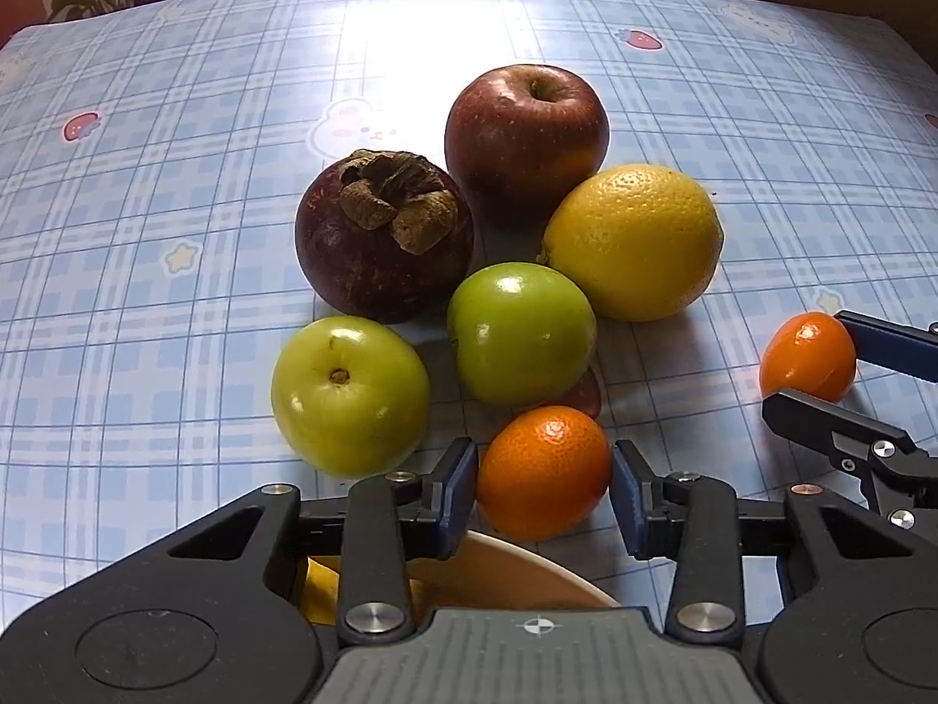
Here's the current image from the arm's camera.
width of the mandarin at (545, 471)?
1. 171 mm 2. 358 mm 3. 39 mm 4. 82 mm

3

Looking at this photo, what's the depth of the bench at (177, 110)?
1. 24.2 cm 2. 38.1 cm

1

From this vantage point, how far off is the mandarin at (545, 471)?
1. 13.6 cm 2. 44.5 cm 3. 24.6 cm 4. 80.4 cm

1

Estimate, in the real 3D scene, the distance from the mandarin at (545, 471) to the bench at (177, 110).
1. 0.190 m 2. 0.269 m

2

